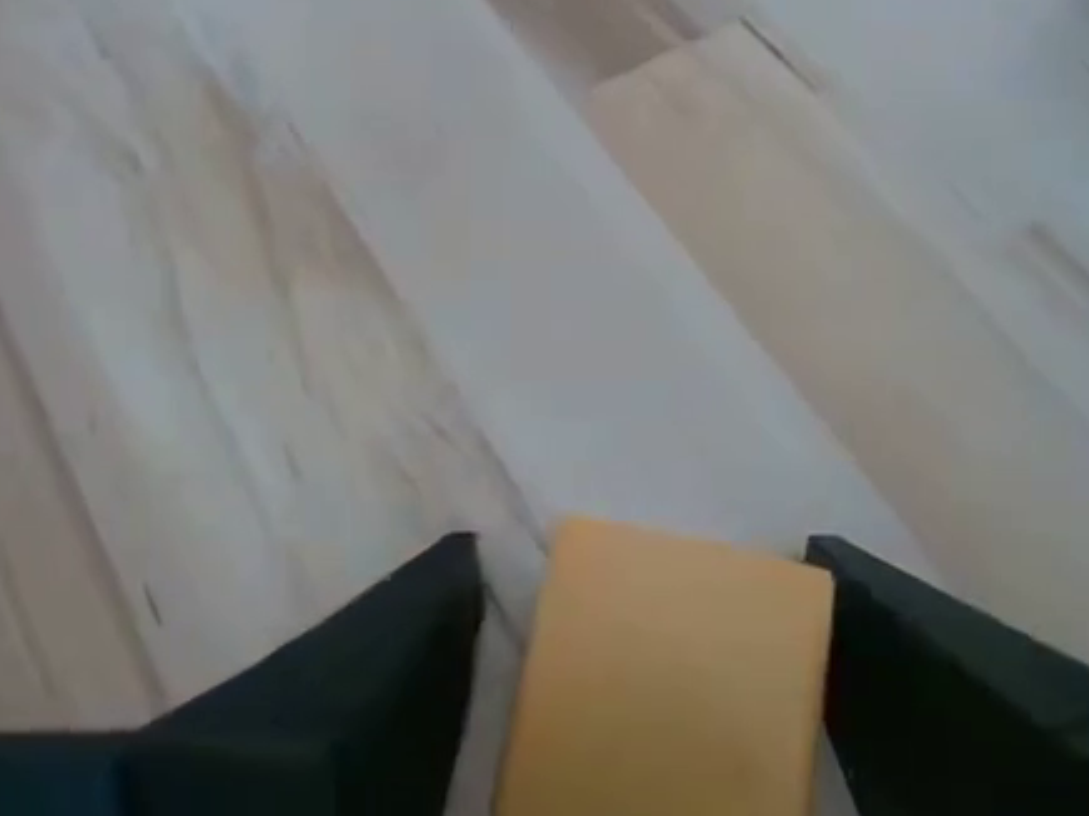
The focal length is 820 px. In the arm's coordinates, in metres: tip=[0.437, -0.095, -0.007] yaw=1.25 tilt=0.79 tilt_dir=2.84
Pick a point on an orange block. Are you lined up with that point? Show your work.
Orange block: pixel (669, 694)
Going straight down, the gripper lands at: (637, 574)
Error right in the picture ≈ 0.000 m
Error up in the picture ≈ -0.019 m
Picture right, in the arm's axes = (cos(yaw), sin(yaw)) = (cos(1.25), sin(1.25)) = (0.315, 0.949)
Picture up, in the arm's axes = (-sin(yaw), cos(yaw)) = (-0.949, 0.315)
Move = error right × picture right + error up × picture up = 0.000 × (0.315, 0.949) + (-0.019) × (-0.949, 0.315) = (0.018, -0.006) m
New position = tip + move = (0.437, -0.095) + (0.018, -0.006) = (0.455, -0.101) m
Length of the move = √(0.018² + (-0.006)²) = 0.019 m
Lined up (within 0.02 m)? 0.019 < 0.02, so yes
